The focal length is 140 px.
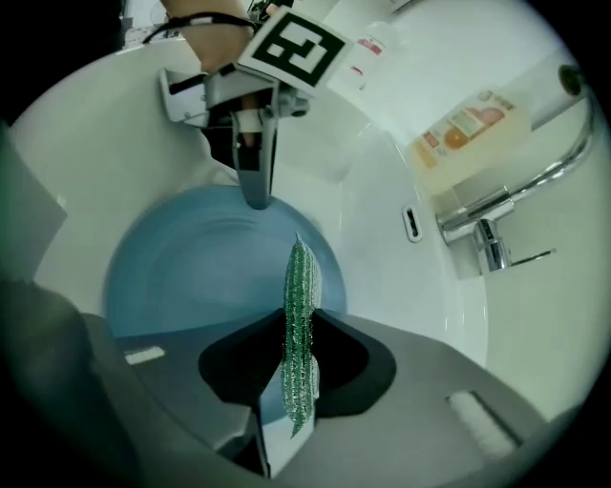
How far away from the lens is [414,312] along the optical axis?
118 mm

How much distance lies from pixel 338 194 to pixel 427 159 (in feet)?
0.546

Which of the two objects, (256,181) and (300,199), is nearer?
(256,181)

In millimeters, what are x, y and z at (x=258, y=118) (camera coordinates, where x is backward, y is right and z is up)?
(-90, -37, 96)

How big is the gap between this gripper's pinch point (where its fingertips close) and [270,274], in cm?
6.7

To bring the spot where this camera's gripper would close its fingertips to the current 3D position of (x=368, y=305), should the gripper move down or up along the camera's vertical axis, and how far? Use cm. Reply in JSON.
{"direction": "down", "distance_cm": 2.5}

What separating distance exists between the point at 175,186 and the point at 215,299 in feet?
0.503

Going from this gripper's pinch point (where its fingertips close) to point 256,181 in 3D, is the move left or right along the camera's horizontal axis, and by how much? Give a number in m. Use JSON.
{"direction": "left", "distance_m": 0.039}

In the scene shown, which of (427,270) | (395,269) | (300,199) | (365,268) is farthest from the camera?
(300,199)

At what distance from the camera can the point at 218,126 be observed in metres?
0.111

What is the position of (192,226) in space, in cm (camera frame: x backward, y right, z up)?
(-13.3, -12.2, 1.6)

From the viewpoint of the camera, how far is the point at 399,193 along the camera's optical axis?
0.593 feet

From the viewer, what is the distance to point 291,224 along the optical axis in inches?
7.13

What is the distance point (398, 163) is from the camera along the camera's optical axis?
0.641 feet

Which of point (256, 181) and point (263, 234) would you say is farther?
point (263, 234)

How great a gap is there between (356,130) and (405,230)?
286 millimetres

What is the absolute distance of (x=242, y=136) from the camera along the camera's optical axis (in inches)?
3.89

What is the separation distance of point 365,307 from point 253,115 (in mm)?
225

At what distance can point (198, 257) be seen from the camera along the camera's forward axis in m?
0.135

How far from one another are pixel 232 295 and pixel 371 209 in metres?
0.223

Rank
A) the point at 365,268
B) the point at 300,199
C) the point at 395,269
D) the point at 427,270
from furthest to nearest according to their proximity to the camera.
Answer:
the point at 300,199 > the point at 365,268 > the point at 395,269 > the point at 427,270

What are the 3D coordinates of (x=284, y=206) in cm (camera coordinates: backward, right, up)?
(-17.6, -2.5, 4.4)

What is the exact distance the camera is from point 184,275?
12.3 centimetres

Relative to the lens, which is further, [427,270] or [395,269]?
[395,269]

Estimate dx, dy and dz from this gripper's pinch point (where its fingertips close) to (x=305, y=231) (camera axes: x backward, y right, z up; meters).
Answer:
(-0.079, 0.008, 0.066)

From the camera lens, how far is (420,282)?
12.5 cm

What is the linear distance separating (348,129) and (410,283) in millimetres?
355
